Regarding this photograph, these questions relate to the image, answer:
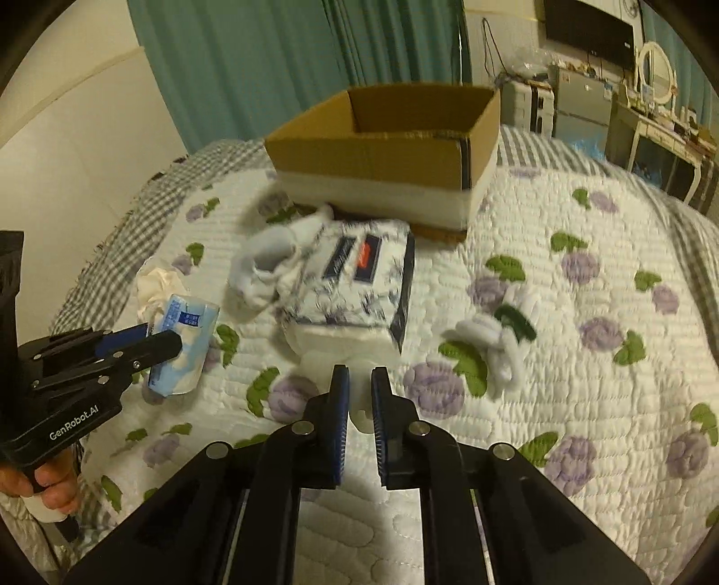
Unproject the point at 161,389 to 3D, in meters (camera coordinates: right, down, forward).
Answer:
(-0.137, 0.061, 0.150)

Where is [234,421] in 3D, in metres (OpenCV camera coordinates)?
(-0.102, 0.098, 0.197)

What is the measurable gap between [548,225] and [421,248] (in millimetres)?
150

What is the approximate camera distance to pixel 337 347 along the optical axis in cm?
18.3

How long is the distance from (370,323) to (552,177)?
1.065ft

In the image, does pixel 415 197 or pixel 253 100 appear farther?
pixel 253 100

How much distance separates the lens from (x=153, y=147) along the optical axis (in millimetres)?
570

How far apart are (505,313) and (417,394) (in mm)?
88

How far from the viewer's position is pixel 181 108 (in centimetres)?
63.1

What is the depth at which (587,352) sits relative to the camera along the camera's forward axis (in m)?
0.16

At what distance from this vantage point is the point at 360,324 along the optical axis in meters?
0.17

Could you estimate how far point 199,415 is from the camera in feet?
0.70

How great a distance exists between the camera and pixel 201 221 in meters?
0.38

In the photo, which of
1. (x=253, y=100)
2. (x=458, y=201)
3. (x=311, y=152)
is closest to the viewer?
(x=458, y=201)

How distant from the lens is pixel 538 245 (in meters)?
0.24

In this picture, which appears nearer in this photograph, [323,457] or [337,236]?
[323,457]

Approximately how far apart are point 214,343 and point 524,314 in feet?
0.93

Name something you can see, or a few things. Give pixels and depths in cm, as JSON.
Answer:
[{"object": "bed", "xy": [442, 300], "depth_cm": 23.4}]
